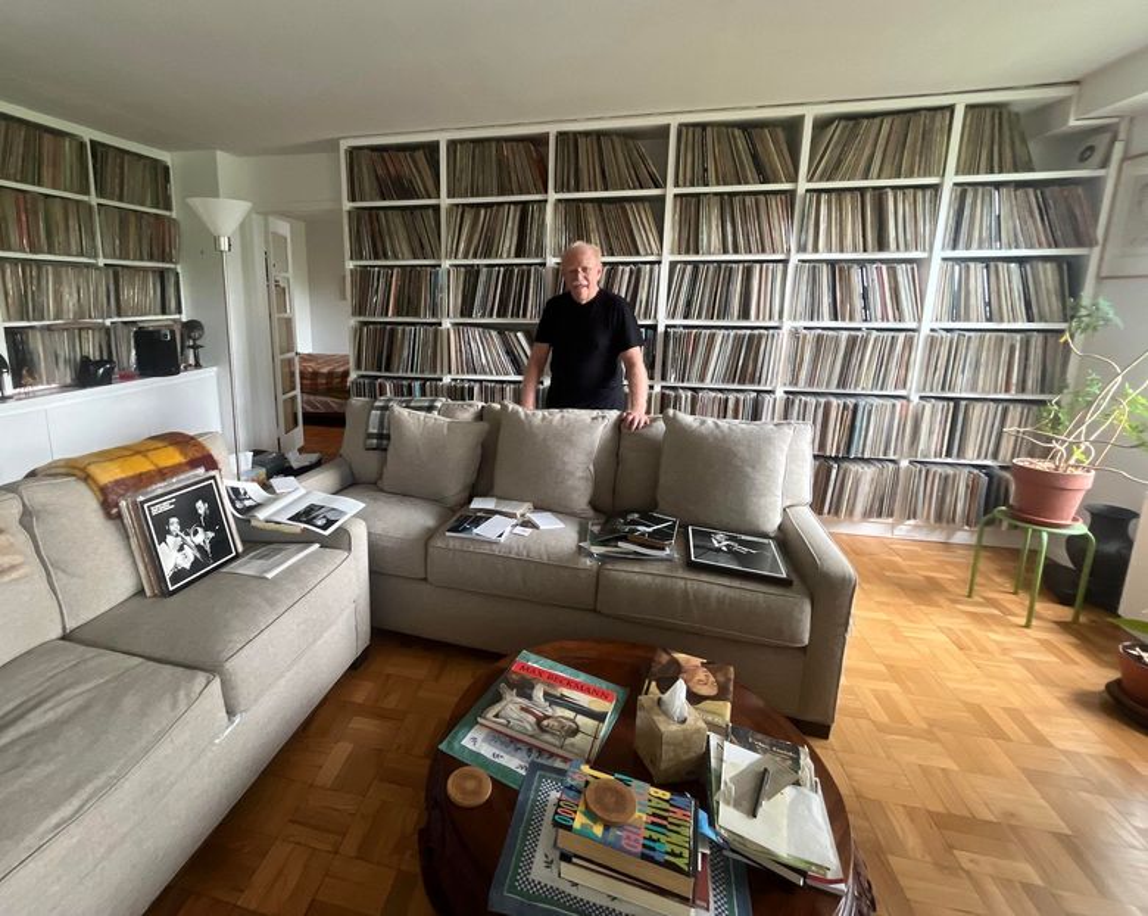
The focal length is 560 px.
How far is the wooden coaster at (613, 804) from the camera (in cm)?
90.4
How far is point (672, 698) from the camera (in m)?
1.057
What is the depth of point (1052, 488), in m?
2.232
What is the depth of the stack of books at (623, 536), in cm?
185.5
